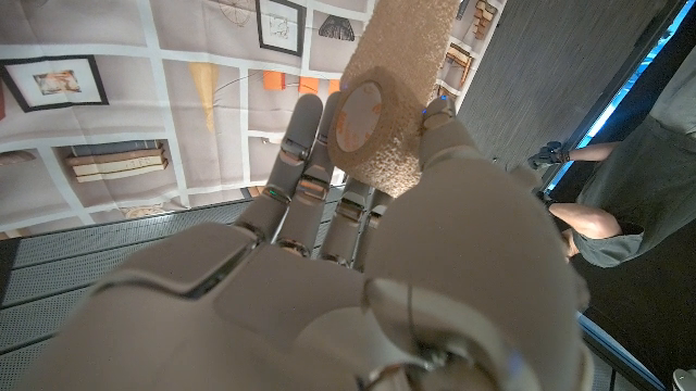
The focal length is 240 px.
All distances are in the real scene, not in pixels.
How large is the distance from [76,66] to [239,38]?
0.901 feet

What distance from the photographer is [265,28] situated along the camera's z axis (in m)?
0.55

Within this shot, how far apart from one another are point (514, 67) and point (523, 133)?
41.3 cm

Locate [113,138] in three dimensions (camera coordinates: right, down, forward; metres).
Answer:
(-0.495, -0.124, 0.502)

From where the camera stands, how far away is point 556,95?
153.1cm

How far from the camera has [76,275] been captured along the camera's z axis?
1.09 metres

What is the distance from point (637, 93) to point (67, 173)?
7.535ft

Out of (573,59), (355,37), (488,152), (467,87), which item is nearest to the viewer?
(355,37)

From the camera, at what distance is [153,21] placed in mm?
427

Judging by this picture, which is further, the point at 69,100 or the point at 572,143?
the point at 572,143

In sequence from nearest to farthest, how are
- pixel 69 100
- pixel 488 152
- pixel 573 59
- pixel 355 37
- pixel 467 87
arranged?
pixel 69 100 → pixel 355 37 → pixel 467 87 → pixel 573 59 → pixel 488 152

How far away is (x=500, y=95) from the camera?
1744 mm

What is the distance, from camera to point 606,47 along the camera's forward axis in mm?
1348

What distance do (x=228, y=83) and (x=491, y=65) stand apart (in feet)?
6.15

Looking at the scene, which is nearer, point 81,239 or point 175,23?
point 175,23

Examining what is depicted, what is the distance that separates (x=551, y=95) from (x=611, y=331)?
146.3 centimetres

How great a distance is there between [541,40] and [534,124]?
47.2 cm

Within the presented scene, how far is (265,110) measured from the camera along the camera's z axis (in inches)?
25.13

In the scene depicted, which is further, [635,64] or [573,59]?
[573,59]

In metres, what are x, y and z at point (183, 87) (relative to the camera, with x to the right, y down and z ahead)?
(-0.357, -0.227, 0.512)

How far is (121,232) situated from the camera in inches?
53.41

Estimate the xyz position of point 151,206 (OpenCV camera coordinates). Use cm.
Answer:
(-50.1, 0.8, 60.4)

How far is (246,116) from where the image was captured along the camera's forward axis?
0.62 meters
